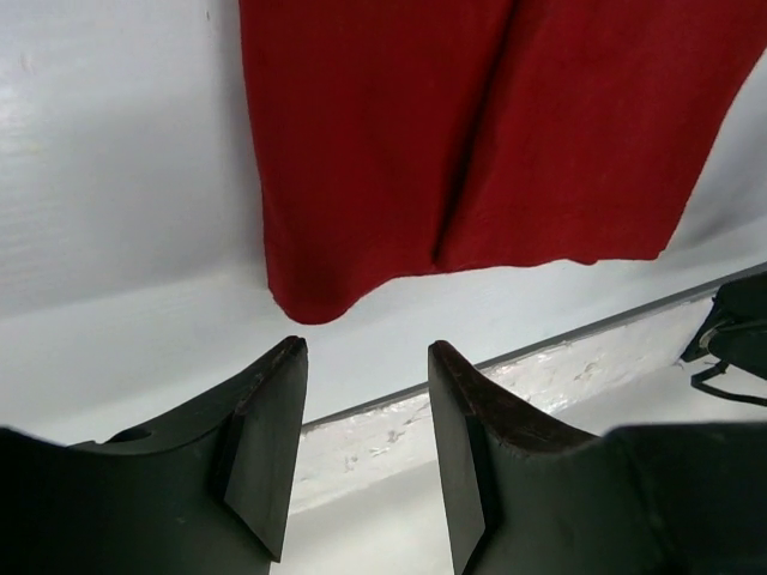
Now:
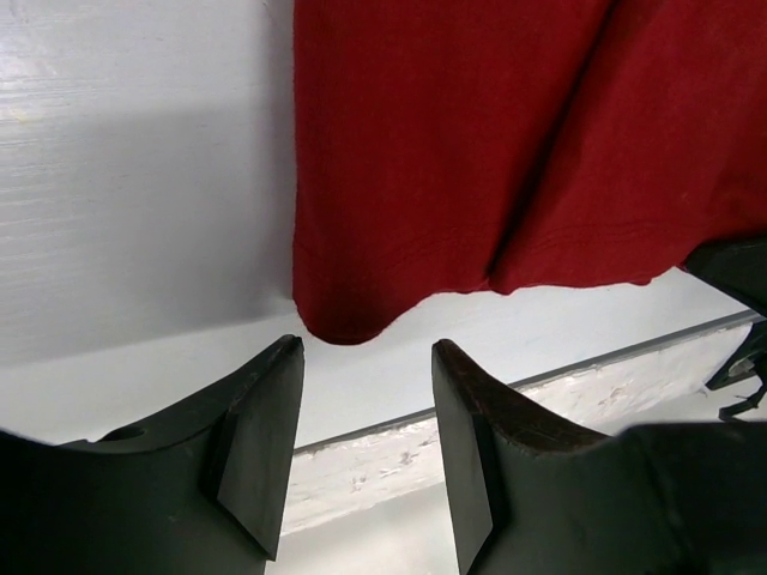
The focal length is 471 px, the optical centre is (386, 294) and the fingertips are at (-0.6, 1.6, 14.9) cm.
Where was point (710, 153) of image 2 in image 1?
[626, 140]
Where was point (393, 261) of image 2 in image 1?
[350, 248]
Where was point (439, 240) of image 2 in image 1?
[389, 229]
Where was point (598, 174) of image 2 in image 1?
[517, 160]
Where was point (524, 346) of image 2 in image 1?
[491, 325]
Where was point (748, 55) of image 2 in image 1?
[644, 53]
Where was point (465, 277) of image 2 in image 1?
[417, 261]
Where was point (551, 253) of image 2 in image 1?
[485, 234]
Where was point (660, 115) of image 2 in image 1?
[571, 107]
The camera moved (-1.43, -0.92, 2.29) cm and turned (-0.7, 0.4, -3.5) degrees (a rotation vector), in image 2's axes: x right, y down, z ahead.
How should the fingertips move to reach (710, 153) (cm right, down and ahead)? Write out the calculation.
In image 1: (626, 140)
Lens distortion: small
Corrected for the turn = (626, 140) rotated by (0.7, -0.4, 3.5) degrees = (632, 149)
Parallax in x = 632 - 710 = -78 px
Pixels from centre = 632 - 386 = 246 px
Depth = (focal length * move right - pixels from centre * move ahead) / parallax = (471 * (-1.43) - 246 * 2.29) / (-78) = (-673.53 - 563.34) / (-78) = -1236.87 / (-78) = 15.9 cm
Right of the camera ≈ 11.1 cm
Down from the camera ≈ -4.8 cm
From the fingertips = (right, down, depth) - fingertips = (11.1, -4.8, 15.9) - (-0.6, 1.6, 14.9) = (11.7, -6.4, 1.0) cm
Is that point where the fingertips would close? no
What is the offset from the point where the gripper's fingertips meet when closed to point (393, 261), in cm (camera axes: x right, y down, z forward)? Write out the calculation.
In image 1: (350, 248)
Lens distortion: small
Corrected for the turn = (350, 248) rotated by (0.7, -0.4, 3.5) degrees = (350, 240)
Parallax in x = 350 - 393 = -43 px
Pixels from centre = 350 - 386 = -36 px
Depth = (focal length * move right - pixels from centre * move ahead) / parallax = (471 * (-1.43) - (-36) * 2.29) / (-43) = (-673.53 - (-82.44)) / (-43) = -591.09 / (-43) = 13.7 cm
Right of the camera = (x - centre x) * depth / focal length = (393 - 386) * 13.7 / 471 = 0.2 cm
Down from the camera = (y - centre y) * depth / focal length = (261 - 294) * 13.7 / 471 = -1.0 cm
From the fingertips = (right, down, depth) - fingertips = (0.2, -1.0, 13.7) - (-0.6, 1.6, 14.9) = (0.8, -2.6, -1.2) cm
Is that point where the fingertips would close? no
